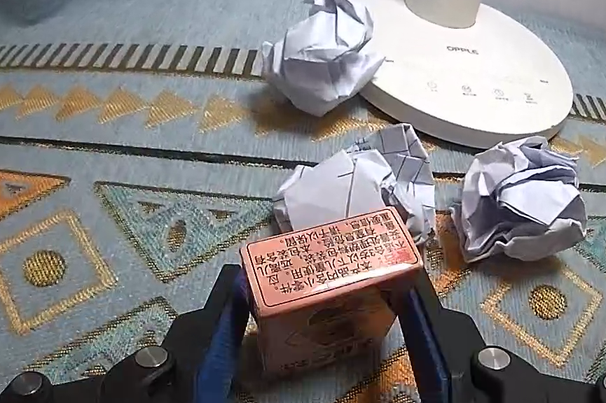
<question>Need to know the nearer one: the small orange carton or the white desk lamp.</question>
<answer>small orange carton</answer>
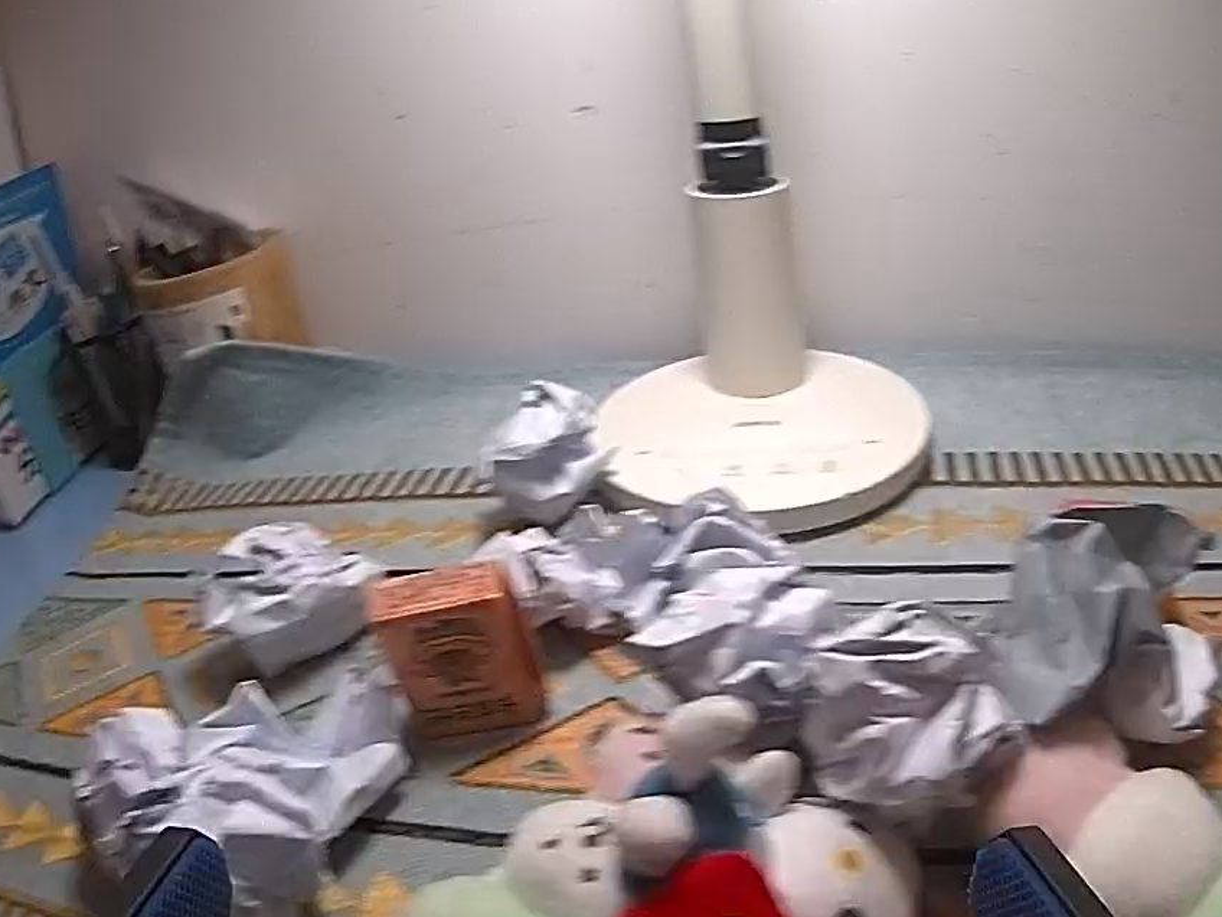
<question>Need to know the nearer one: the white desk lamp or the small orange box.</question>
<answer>small orange box</answer>
